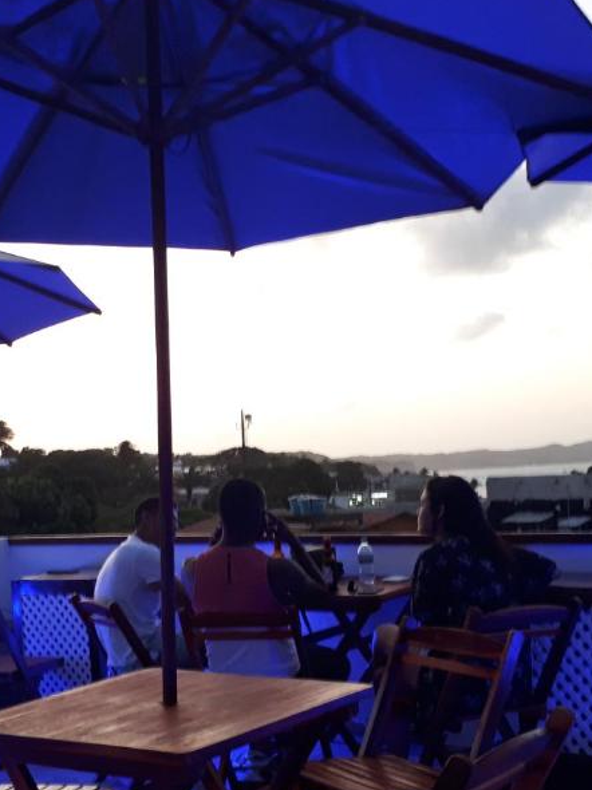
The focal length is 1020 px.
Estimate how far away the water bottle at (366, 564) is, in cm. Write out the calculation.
Opposite edges: (364, 536), (366, 591)
True span ≈ 28.0 cm
Apparent span = √((366 − 364)² + (591 − 536)²) = 55 px
Distance = focal length × true span ÷ apparent span = 1020 × 28.0 ÷ 55 = 519.3 cm
